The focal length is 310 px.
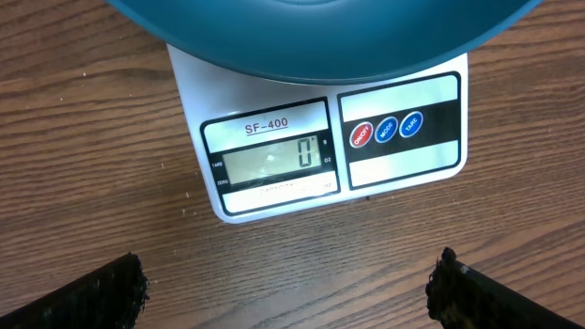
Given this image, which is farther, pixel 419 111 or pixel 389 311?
pixel 389 311

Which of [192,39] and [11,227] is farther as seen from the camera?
[11,227]

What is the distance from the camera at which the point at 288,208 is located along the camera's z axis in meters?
0.178

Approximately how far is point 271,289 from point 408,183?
0.112 metres

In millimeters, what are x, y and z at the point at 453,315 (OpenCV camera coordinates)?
(47, 44, 89)

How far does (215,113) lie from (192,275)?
110mm

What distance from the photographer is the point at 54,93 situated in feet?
0.558

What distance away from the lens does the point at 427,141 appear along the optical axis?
17.4 cm

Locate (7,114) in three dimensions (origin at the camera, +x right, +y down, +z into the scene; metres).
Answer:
(-0.160, -0.028, 0.170)

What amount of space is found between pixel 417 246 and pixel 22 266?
0.253 m

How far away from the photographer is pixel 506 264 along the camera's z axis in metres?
0.213

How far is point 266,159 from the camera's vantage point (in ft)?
0.550

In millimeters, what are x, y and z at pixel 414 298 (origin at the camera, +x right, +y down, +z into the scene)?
(86, 94, 213)

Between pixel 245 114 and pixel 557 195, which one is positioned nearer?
pixel 245 114

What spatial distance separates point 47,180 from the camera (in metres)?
0.179

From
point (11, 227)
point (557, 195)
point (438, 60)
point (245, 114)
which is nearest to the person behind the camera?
point (438, 60)

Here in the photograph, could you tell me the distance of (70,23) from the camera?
164mm

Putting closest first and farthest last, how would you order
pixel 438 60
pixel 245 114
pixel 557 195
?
pixel 438 60 < pixel 245 114 < pixel 557 195

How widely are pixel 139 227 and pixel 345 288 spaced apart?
0.459ft

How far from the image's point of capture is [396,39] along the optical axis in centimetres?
10.7

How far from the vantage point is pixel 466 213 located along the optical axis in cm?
20.3

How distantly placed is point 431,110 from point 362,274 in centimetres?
11.5

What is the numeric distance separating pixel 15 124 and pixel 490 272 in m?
0.316
